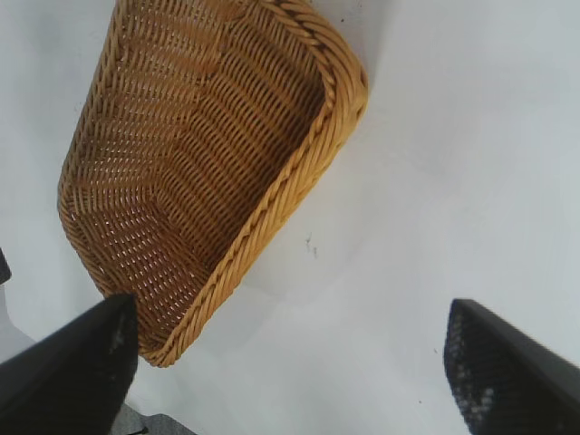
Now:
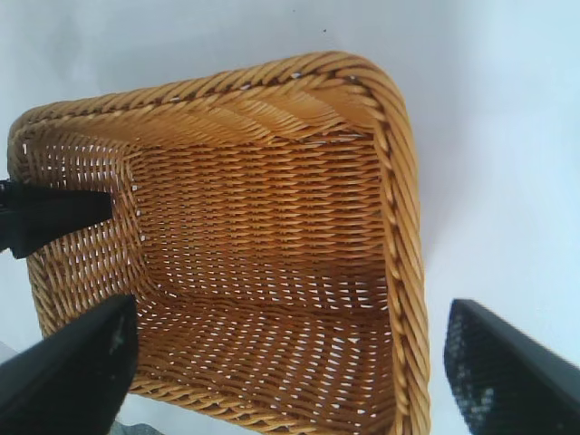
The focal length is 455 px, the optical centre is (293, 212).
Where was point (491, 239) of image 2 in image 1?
[544, 244]
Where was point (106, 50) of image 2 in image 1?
hidden
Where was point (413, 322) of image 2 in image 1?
hidden
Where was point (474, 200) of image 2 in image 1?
[529, 203]
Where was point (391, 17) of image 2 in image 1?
[457, 13]
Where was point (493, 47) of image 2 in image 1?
out of view
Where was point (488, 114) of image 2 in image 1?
[552, 116]
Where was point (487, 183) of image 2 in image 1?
[544, 187]
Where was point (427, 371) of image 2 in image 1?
hidden
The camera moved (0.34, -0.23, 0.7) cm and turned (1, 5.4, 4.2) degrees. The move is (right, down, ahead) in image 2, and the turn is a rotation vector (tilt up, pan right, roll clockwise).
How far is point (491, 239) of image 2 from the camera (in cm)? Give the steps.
Match in image 1: (544, 244)
Lens distortion: small
Corrected for the turn = (544, 244) rotated by (-1, -5.4, -4.2) degrees = (493, 234)
Shift in y = 234 - 239 = -5 px, too small to triangulate
Estimated depth ≈ 25.9 cm
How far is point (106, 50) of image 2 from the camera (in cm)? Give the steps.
Match in image 1: hidden, so can't triangulate
Estimated depth ≈ 37.4 cm
